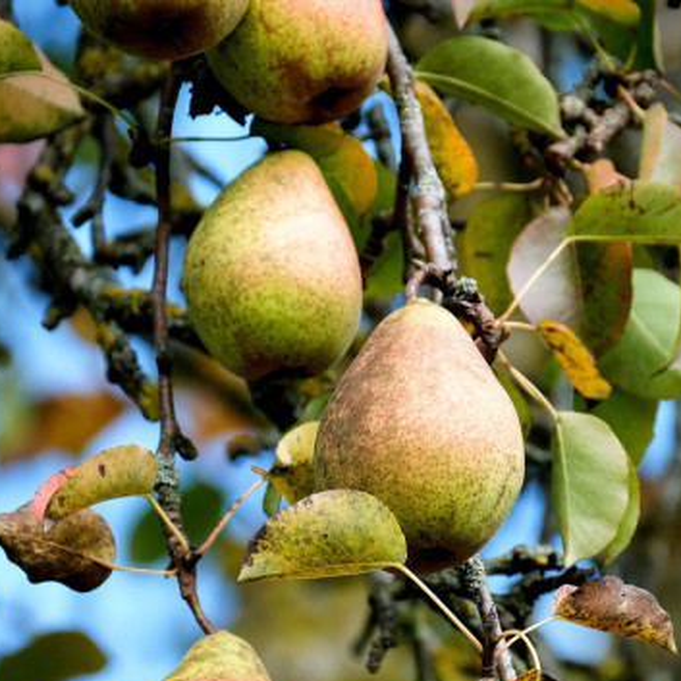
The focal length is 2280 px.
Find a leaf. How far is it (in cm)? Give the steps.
Pixel: (325, 539)
Edge pixels: (244, 558), (402, 529)
Size in pixels = √((402 − 244)² + (558 − 529)²) = 161 px
Physical size ≈ 4.4 cm
Depth = focal length × physical size / size in pixels = 2280 × 4.4 / 161 = 62.3 cm
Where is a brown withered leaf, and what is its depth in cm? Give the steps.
Pixel: (616, 610)
Edge pixels: (558, 593), (674, 629)
Size in pixels = √((674 − 558)² + (629 − 593)²) = 121 px
Physical size ≈ 3.4 cm
Depth = focal length × physical size / size in pixels = 2280 × 3.4 / 121 = 64.1 cm
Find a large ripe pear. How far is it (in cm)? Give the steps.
Pixel: (425, 435)
Edge pixels: (390, 315), (462, 560)
Size in pixels = √((462 − 390)² + (560 − 315)²) = 255 px
Physical size ≈ 7.1 cm
Depth = focal length × physical size / size in pixels = 2280 × 7.1 / 255 = 63.5 cm
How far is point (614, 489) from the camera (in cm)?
72.7
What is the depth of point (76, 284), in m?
0.960
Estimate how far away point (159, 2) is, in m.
0.687
